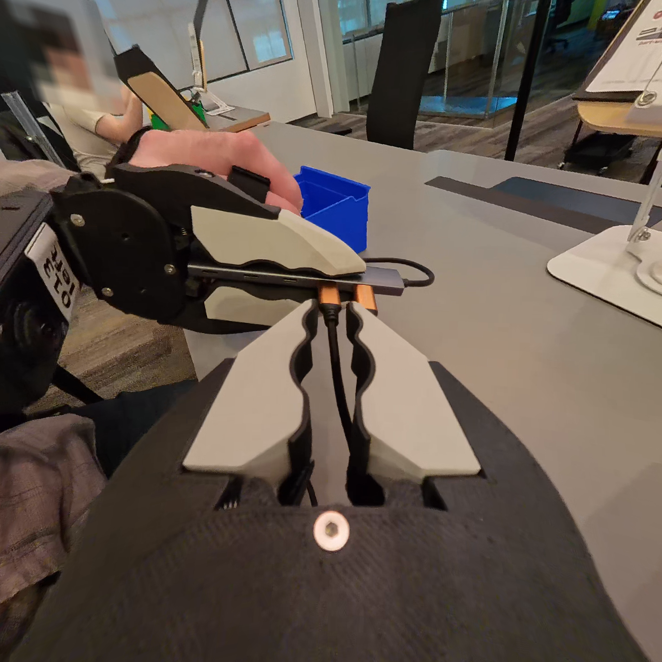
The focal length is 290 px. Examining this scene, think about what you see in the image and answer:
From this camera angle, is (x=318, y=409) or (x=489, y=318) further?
(x=489, y=318)

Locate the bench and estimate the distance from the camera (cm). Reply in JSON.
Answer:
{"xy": [508, 360], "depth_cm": 30.4}

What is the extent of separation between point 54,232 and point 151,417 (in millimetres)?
296

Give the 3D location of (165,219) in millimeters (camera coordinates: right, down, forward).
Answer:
(-80, -53, 140)

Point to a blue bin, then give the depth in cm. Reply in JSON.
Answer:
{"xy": [340, 215], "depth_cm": 42.8}

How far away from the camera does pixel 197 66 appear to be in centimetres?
177.9

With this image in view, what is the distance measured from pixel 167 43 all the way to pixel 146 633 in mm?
5461

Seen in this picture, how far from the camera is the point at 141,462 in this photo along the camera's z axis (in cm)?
6.4

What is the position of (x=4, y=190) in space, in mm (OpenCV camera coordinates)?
(-233, -99, 206)

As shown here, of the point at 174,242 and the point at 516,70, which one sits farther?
the point at 516,70

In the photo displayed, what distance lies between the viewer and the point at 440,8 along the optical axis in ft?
2.859

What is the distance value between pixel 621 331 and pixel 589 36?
22.084 ft

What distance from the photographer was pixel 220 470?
2.46 inches

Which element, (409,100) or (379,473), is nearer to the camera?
(379,473)

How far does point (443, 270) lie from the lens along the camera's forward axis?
427 millimetres

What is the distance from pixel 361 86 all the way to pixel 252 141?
19.177 feet

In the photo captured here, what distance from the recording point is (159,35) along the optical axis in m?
3.554

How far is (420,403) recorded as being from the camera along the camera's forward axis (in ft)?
0.260

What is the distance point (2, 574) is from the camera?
18.9cm
